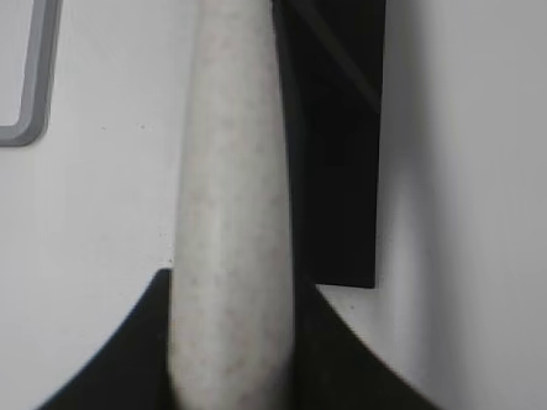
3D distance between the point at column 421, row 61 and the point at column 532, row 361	5in
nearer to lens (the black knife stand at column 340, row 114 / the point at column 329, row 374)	the point at column 329, row 374
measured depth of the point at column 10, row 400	11in
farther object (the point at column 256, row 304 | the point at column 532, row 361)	the point at column 532, row 361
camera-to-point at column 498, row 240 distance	10in
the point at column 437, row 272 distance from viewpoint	10in
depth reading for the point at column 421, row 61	11in
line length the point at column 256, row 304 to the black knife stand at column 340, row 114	7in
